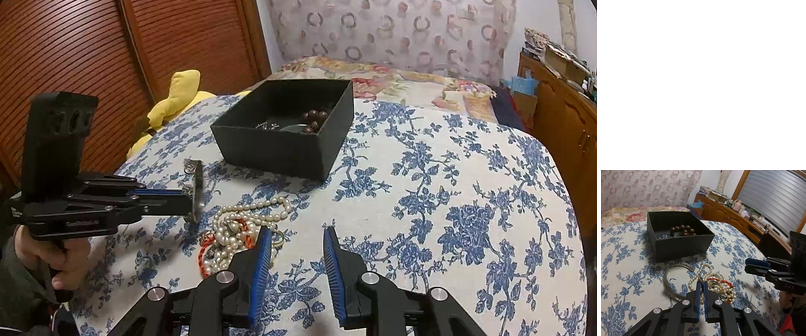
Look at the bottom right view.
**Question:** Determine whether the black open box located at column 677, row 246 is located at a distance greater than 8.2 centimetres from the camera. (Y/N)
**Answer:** Y

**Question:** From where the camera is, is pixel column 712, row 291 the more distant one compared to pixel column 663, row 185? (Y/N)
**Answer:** N

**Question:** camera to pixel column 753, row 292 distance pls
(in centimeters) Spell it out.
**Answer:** Twenty centimetres

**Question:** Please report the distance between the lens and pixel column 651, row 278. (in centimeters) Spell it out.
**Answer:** Fourteen centimetres

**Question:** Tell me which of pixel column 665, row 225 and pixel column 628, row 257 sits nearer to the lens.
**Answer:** Pixel column 628, row 257

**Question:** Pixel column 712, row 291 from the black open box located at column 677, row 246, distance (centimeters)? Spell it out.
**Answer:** Eleven centimetres

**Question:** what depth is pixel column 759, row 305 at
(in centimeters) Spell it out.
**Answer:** Seventeen centimetres

